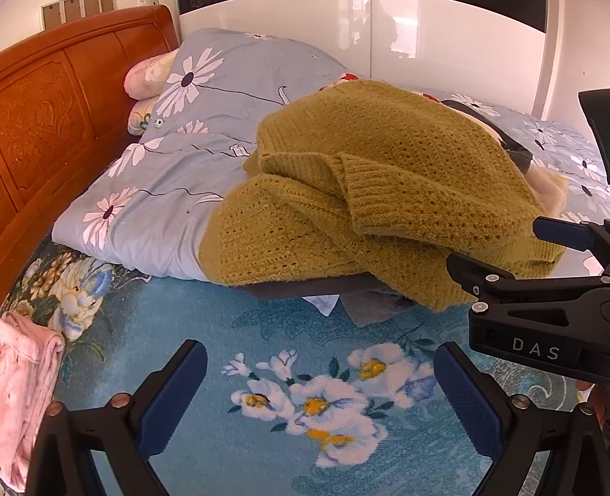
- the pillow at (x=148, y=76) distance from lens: 0.705 m
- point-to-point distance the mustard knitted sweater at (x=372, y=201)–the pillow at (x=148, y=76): 0.972 m
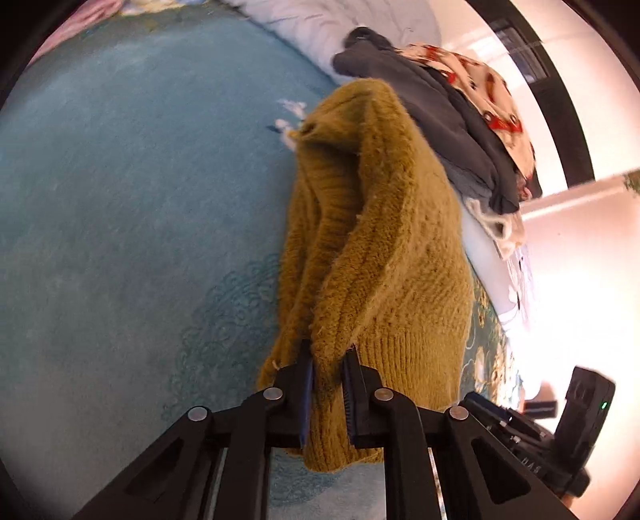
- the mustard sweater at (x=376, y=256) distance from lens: 0.110 m
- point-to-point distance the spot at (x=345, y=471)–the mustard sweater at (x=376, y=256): 0.175 m
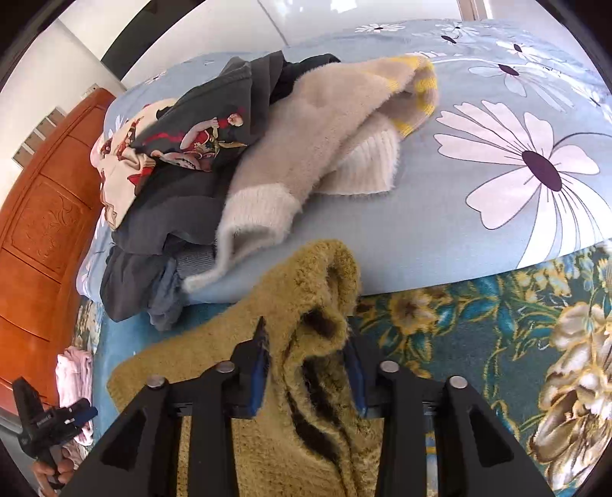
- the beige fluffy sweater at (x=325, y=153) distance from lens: 0.165 m
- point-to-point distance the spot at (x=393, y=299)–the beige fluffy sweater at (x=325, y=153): 0.133 m
